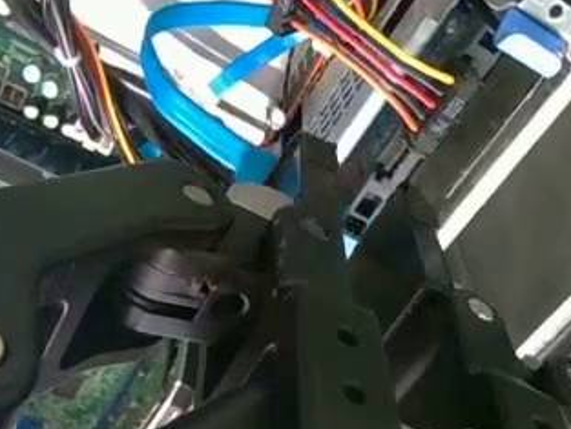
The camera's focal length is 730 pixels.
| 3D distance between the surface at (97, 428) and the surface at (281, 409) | 39.7 centimeters |
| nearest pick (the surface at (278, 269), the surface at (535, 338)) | the surface at (278, 269) |
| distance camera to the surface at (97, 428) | 44.7 centimeters |
